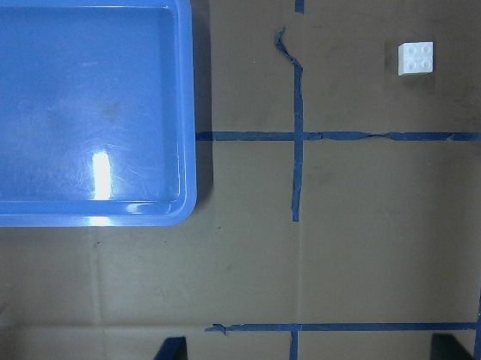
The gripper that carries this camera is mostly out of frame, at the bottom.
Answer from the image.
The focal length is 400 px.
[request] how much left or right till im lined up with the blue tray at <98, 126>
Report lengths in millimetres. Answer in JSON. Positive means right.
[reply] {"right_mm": -219}
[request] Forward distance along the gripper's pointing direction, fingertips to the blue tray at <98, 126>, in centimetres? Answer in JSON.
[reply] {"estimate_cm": 31.1}
